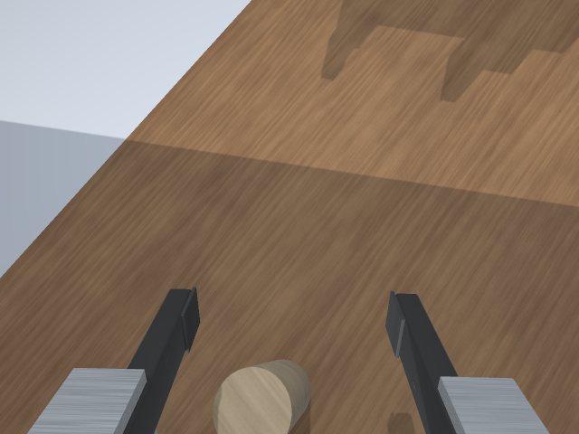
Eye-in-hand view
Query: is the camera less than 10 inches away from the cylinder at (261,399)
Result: Yes.
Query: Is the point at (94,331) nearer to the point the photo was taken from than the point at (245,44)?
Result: Yes.
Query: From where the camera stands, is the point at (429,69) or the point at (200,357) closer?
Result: The point at (200,357).
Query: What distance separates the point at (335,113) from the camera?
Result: 10.9 inches.
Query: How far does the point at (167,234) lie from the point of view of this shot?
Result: 10.6 inches.
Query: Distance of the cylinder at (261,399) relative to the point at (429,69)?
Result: 10.0 inches.
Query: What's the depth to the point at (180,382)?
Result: 9.2 inches.
